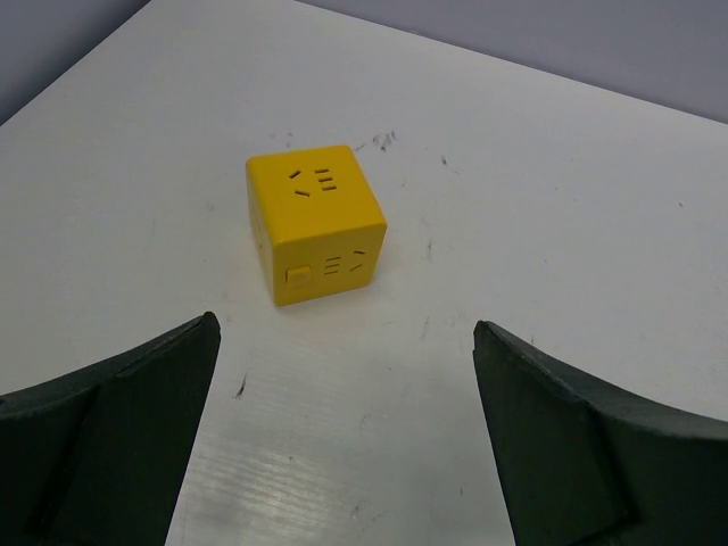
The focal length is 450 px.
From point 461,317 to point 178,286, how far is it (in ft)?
0.539

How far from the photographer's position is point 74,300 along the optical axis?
0.235 metres

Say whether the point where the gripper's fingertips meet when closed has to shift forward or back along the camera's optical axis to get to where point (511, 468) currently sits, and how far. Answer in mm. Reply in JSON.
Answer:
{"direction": "back", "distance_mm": 37}

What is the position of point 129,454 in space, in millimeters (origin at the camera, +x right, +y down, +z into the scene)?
(-50, 38, 94)

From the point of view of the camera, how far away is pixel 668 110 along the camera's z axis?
43.3 cm

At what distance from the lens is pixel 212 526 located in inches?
7.41

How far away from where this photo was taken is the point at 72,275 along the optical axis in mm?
243

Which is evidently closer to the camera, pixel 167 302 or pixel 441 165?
pixel 167 302

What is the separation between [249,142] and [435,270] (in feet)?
0.533

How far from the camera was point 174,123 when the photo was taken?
32.1 cm

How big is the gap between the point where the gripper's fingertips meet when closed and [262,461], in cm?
9.7

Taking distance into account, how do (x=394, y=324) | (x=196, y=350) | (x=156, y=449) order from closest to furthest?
(x=156, y=449)
(x=196, y=350)
(x=394, y=324)

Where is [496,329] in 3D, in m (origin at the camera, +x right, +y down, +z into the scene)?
(0.040, 0.016, 0.133)

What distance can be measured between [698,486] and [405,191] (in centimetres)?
27.8

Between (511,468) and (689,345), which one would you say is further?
(689,345)

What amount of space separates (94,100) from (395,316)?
0.271 metres

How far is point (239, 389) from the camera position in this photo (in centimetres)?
22.2

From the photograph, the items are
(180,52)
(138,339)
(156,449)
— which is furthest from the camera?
(180,52)

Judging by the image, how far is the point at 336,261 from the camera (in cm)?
23.0

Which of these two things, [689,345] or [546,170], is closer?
[689,345]

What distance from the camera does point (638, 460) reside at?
0.061 meters

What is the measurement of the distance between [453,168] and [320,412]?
0.210m

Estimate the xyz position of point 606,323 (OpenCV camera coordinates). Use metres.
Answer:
(0.154, 0.030, 0.279)

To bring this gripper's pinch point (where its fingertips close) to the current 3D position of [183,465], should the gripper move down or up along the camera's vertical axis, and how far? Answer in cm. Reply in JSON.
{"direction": "down", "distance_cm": 3.5}

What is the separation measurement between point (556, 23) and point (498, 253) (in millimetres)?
255

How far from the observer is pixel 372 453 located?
0.215 m

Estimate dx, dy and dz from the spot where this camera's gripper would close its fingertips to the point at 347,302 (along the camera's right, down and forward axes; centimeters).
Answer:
(-0.3, -0.3, 11.0)
